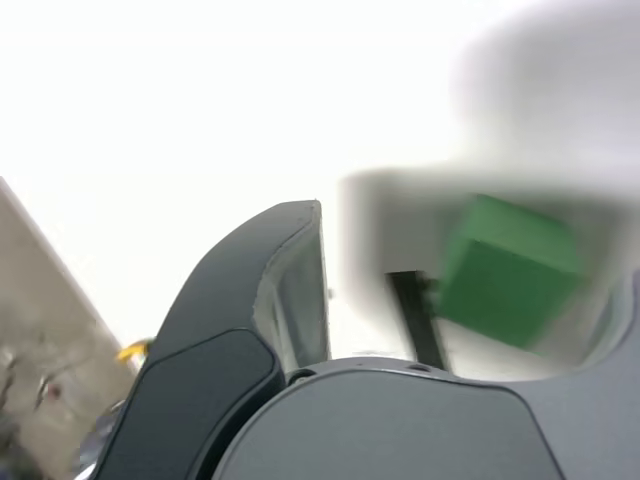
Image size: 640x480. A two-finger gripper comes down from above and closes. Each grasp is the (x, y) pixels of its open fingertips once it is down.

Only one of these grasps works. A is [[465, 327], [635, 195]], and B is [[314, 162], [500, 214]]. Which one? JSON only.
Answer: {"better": "A", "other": "finger_hits_object"}

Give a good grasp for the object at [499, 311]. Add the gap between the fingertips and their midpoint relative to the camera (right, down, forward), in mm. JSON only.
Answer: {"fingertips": [[399, 242], [622, 268]], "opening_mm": 87, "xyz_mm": [78, 6, 166]}

